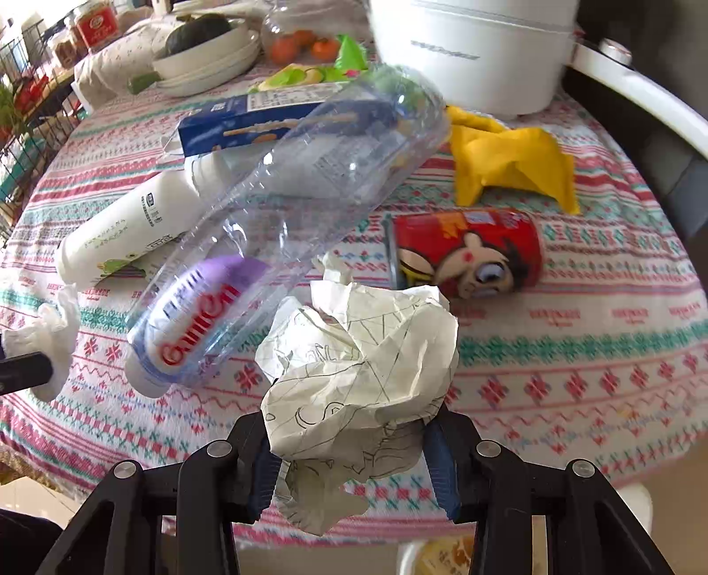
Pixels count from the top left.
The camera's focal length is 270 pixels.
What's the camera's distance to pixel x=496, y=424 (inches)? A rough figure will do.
Seen from the camera, pixel x=496, y=424 lies at a depth of 5 inches.
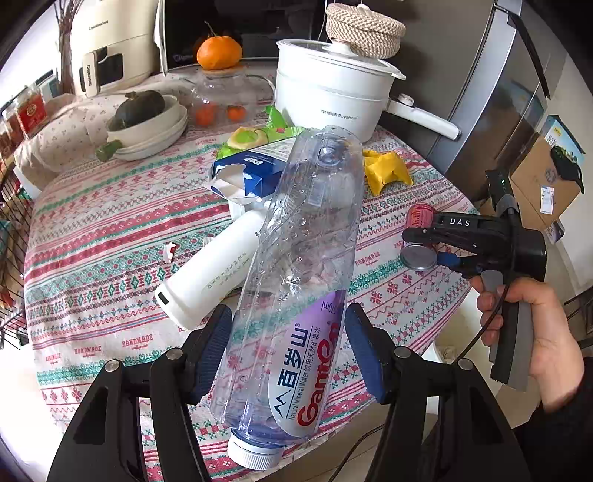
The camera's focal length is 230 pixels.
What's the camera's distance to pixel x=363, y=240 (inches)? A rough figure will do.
Seen from the camera, pixel x=363, y=240 lies at a depth of 11 inches.
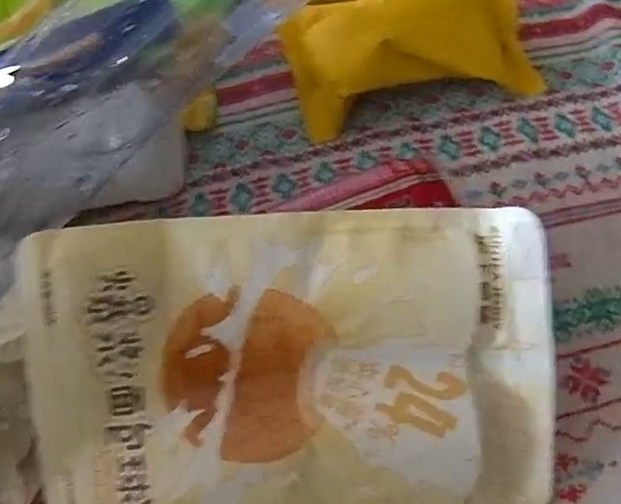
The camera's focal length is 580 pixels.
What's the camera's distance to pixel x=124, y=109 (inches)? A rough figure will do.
Seen from the camera, pixel x=124, y=109 lies at a depth of 8 inches.
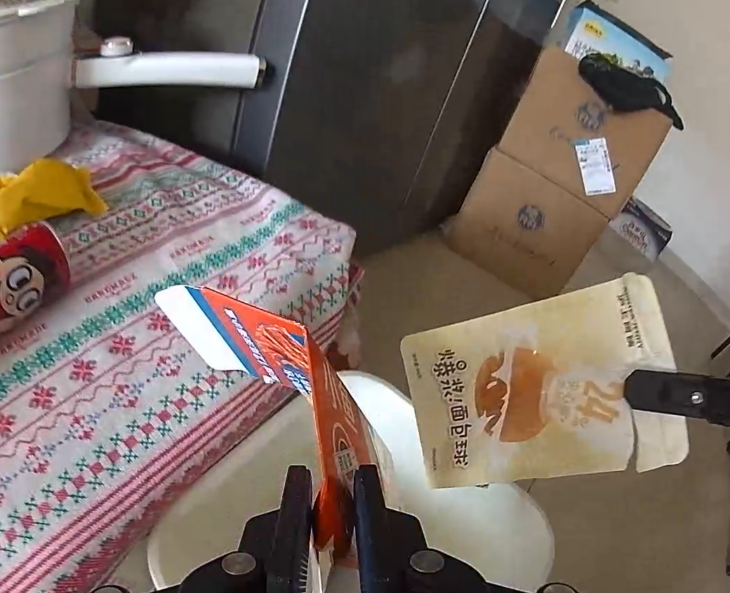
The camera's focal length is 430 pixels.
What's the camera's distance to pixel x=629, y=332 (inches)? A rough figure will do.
Seen from the camera, pixel x=629, y=332 lies at a depth of 7 inches.
